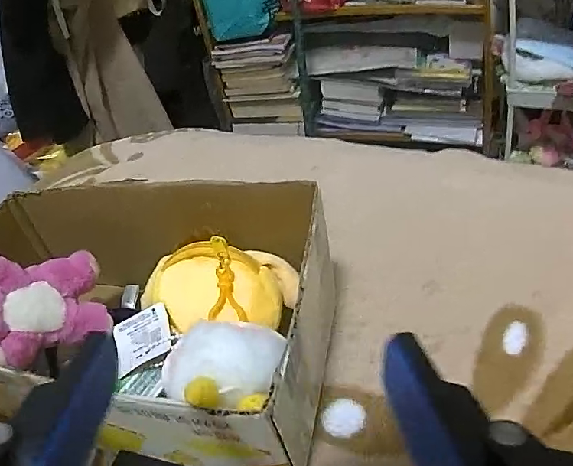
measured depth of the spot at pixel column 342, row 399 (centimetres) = 28
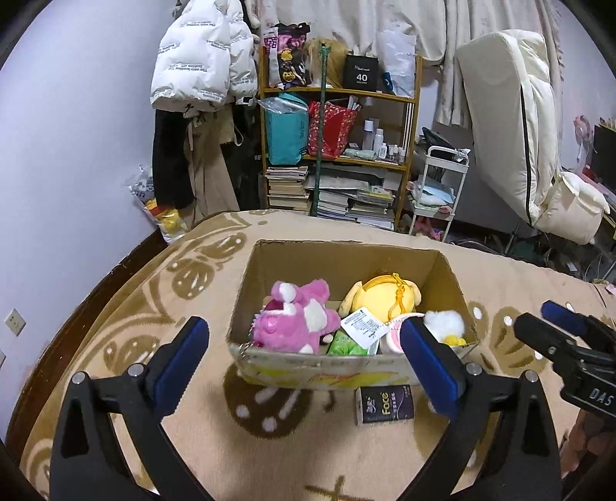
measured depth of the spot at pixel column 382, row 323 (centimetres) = 26
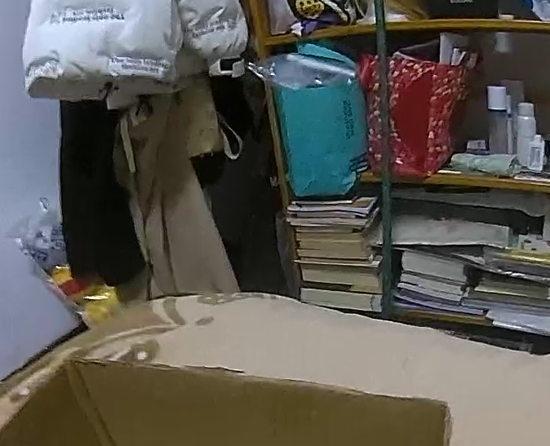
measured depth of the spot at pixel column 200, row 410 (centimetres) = 28
